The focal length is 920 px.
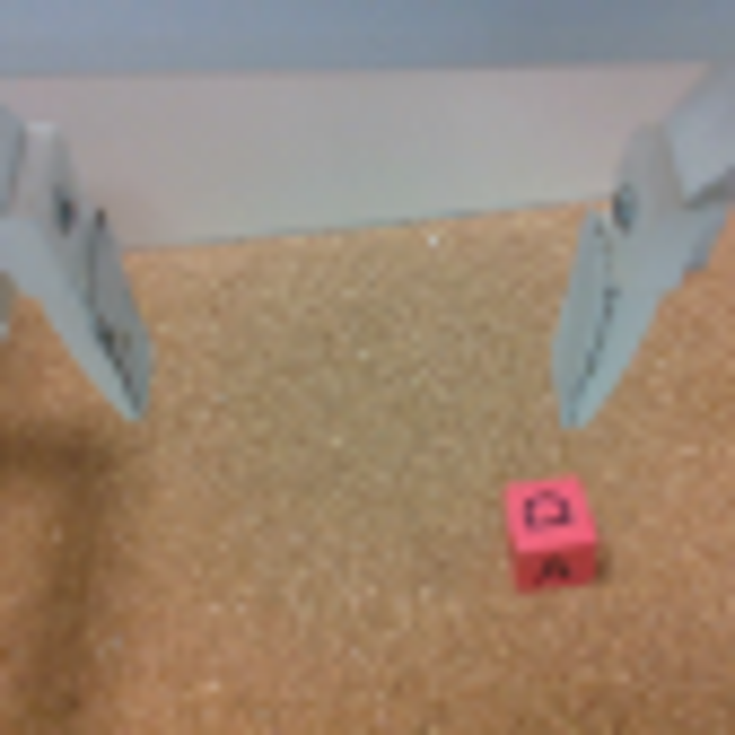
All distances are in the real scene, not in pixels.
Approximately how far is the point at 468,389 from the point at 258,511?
0.128 m

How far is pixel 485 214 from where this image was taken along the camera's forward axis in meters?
0.578

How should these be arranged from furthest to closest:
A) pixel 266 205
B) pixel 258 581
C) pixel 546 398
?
pixel 266 205 → pixel 546 398 → pixel 258 581

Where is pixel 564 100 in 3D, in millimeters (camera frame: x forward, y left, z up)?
(530, -108, 154)

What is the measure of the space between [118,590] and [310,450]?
115 millimetres

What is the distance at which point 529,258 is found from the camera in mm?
550

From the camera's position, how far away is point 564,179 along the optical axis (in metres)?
0.568

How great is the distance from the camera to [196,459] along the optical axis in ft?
1.577

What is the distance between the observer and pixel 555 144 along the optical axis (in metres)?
0.550

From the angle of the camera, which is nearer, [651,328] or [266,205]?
[651,328]

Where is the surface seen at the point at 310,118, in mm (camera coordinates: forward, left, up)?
(532, 38, 145)

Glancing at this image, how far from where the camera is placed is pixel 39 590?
44.2 cm

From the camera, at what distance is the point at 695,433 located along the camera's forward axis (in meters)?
0.461

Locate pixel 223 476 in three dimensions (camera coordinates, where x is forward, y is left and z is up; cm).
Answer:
(47.2, 7.8, -5.6)

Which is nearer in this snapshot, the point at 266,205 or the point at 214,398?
the point at 214,398

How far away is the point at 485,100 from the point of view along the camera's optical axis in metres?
0.528

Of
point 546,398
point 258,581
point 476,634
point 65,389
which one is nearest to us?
point 476,634

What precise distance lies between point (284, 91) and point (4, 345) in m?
0.220

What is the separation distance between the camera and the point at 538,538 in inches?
15.57

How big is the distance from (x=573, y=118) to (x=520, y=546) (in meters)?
0.271

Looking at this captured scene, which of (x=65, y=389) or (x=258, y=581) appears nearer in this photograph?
(x=258, y=581)

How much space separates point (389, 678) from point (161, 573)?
0.399 feet

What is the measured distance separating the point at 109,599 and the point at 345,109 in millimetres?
295
